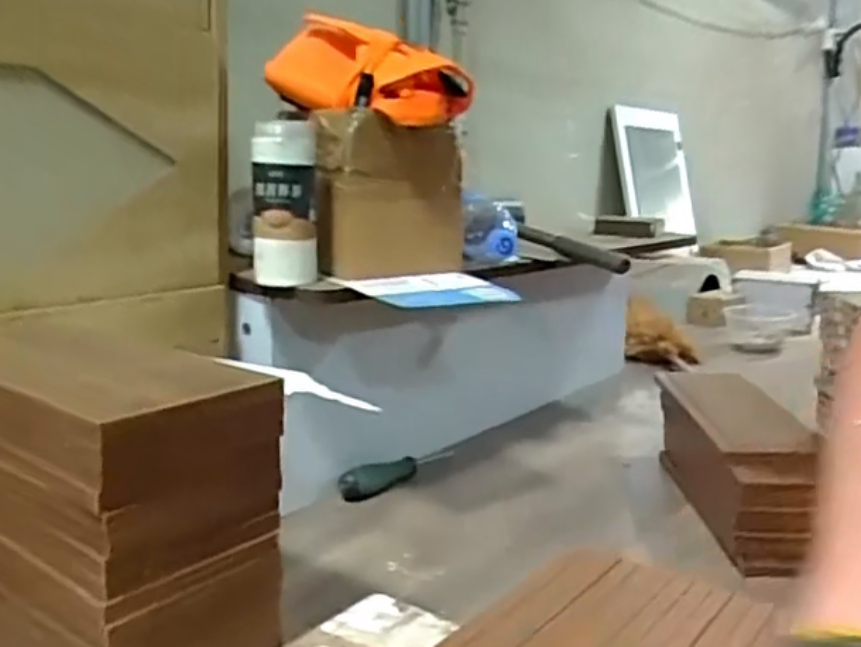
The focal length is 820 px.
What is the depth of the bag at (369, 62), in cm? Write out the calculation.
Edge pixels: (267, 61), (470, 107)
Real span across the line of sight ≈ 21.1 cm
Span in pixels = √((470 − 267)² + (107 − 61)²) = 208 px
Depth = focal length × real span / span in pixels = 820 × 21.1 / 208 = 83.2 cm
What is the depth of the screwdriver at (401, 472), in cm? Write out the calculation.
Edge pixels: (339, 493), (453, 450)
Real span across the line of sight ≈ 14.1 cm
Span in pixels = √((453 − 339)² + (493 − 450)²) = 122 px
Depth = focal length × real span / span in pixels = 820 × 14.1 / 122 = 94.8 cm
